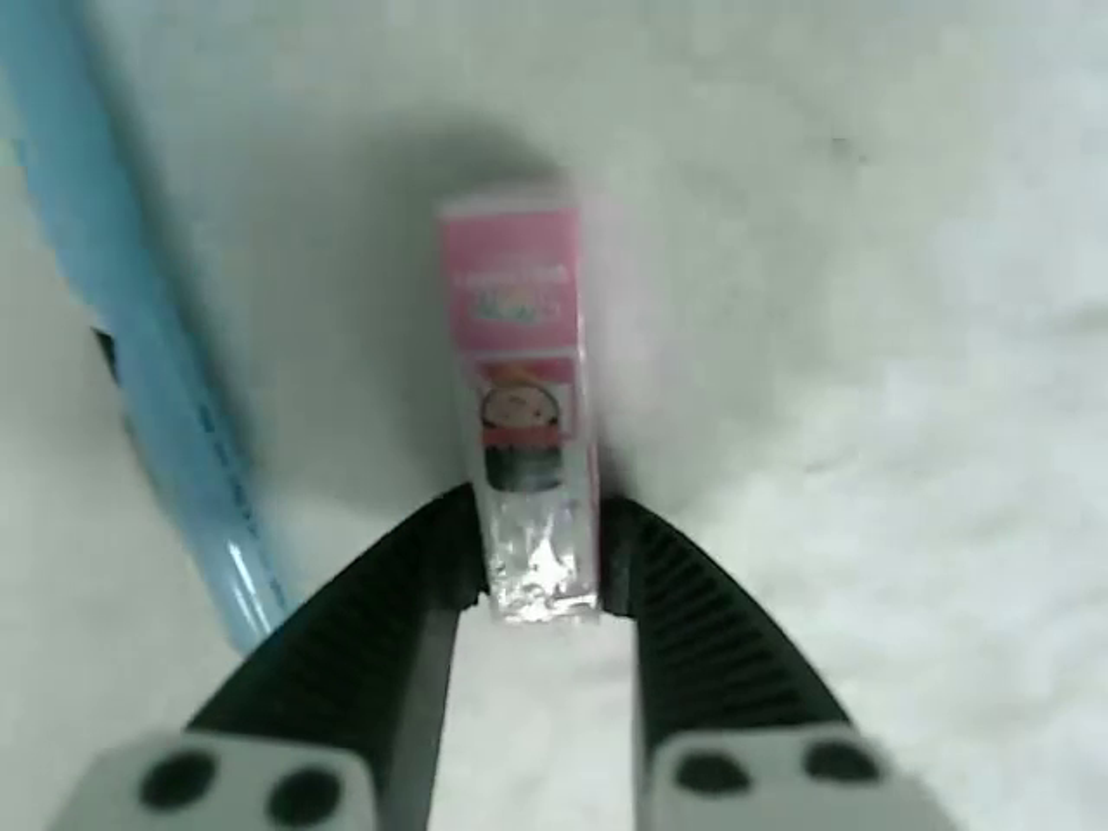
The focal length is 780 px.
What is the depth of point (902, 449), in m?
0.125
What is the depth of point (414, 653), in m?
0.098
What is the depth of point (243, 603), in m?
0.142
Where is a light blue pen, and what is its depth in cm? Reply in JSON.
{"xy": [141, 331], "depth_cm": 11.9}
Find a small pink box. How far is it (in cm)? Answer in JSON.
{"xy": [515, 331], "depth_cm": 10.2}
